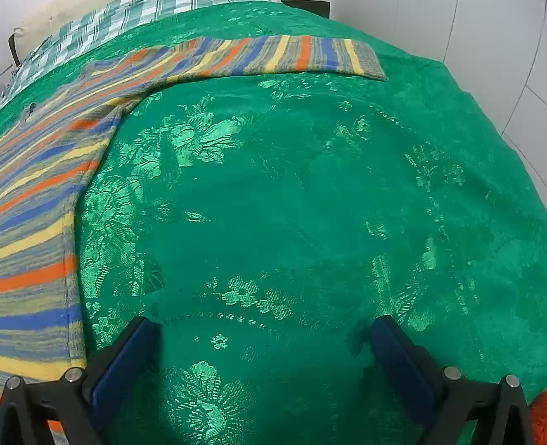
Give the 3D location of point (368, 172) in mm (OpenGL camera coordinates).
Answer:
(57, 30, -143)

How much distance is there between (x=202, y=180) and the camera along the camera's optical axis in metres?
0.14

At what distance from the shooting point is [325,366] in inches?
3.52

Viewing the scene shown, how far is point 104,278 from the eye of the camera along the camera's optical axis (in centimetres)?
10.9

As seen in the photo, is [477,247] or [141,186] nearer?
[477,247]

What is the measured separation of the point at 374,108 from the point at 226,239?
0.15 m

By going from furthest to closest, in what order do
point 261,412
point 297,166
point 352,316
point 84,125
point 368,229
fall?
point 84,125, point 297,166, point 368,229, point 352,316, point 261,412

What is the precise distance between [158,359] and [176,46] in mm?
413

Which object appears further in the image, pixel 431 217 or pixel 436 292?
pixel 431 217

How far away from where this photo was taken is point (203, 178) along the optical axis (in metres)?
0.14

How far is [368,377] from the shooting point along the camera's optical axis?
0.09m

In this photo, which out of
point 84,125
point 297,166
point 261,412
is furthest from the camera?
point 84,125

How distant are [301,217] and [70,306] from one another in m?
0.13

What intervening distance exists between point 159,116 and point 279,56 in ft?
0.48

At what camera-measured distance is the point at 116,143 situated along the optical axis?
175 millimetres

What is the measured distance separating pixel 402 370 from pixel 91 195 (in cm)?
20.1

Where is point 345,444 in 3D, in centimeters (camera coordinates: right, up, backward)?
(3.1, -8.7, -6.9)

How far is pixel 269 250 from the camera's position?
11.9cm

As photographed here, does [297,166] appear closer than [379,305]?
No

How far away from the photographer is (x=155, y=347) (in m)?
0.09

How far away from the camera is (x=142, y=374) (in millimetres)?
84

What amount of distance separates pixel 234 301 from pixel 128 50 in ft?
1.72

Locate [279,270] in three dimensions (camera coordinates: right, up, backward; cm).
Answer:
(0.3, -2.2, -11.4)
